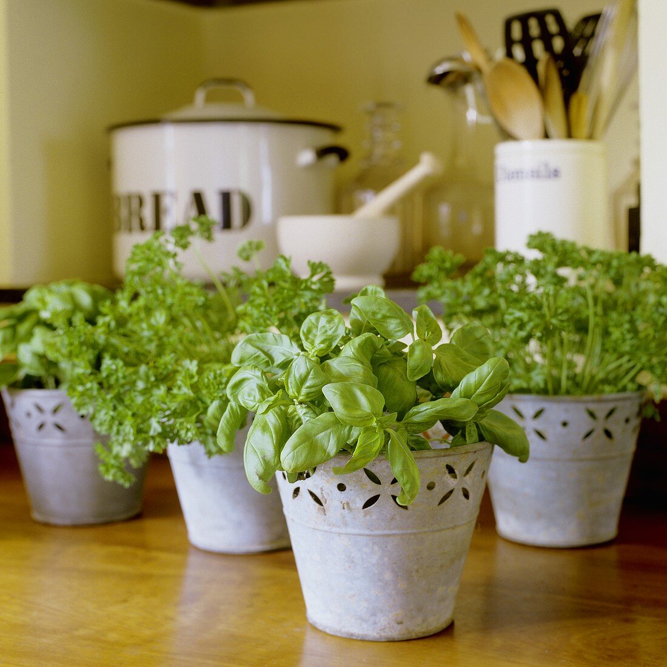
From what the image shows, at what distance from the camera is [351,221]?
1.11 metres

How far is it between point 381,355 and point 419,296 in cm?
26

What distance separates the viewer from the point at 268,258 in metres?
1.33

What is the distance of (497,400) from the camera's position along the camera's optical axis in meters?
0.58

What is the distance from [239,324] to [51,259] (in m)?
0.73

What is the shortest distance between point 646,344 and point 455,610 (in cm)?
28

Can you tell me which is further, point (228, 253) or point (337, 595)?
point (228, 253)

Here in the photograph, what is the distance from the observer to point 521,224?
1.01 meters

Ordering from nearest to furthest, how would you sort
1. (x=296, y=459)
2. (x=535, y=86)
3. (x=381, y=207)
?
(x=296, y=459), (x=535, y=86), (x=381, y=207)

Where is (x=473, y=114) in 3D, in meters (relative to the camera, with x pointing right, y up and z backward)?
(0.20, 0.32, -1.37)

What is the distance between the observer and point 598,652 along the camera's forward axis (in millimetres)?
597

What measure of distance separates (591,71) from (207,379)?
58 cm

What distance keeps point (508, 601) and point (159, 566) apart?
0.29m

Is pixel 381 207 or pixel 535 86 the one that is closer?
pixel 535 86

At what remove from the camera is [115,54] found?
4.88 ft

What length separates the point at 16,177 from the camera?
1334 millimetres

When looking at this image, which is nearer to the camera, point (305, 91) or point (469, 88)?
point (469, 88)

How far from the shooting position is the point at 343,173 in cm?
156

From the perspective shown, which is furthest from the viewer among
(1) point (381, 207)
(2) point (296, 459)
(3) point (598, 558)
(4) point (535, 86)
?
(1) point (381, 207)

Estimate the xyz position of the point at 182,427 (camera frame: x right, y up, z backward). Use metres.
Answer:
(-0.12, -0.07, -0.72)

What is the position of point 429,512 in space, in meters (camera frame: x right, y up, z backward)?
(0.06, -0.11, -0.60)

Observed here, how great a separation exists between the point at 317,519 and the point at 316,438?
9 centimetres

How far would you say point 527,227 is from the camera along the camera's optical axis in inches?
39.4
